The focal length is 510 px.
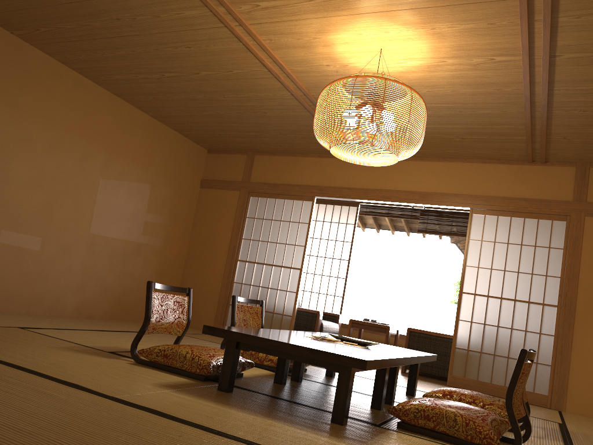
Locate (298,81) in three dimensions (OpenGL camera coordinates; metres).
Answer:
(0.02, 1.34, -4.54)

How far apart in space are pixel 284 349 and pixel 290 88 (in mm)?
2763

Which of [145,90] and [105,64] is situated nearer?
[105,64]

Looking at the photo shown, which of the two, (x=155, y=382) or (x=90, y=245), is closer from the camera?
(x=155, y=382)

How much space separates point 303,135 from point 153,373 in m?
3.63

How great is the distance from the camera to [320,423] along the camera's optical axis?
259cm

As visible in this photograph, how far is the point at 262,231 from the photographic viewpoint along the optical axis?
33.0 ft

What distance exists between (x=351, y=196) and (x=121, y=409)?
14.9 ft

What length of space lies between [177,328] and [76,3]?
2568 millimetres

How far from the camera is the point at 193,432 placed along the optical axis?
2.03 metres

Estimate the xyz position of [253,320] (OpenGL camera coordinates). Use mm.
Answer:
(-394, -813, -4747)

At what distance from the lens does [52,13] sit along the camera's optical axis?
413cm

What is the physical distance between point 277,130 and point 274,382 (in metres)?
3.28

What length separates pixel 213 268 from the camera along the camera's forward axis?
22.8 ft

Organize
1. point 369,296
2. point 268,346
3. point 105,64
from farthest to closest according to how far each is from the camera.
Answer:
point 369,296, point 105,64, point 268,346

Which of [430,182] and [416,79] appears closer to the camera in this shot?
[416,79]

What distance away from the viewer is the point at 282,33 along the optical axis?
3.81m

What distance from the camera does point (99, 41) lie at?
448 cm

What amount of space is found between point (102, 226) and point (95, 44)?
206 cm

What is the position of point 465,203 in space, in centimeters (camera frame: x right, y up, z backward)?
(188, 33, -571)

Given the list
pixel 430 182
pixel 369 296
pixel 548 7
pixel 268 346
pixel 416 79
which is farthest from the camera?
pixel 369 296

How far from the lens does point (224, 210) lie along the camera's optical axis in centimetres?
707

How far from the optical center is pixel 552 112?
169 inches
